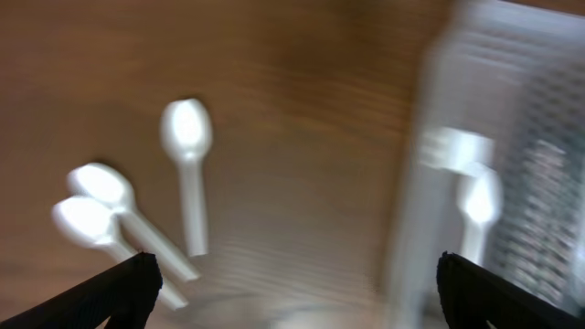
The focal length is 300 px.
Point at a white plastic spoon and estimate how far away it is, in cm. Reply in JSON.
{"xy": [480, 188], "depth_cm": 32.9}
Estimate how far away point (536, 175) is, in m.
0.329
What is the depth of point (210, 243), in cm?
32.7
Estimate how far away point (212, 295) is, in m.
0.327
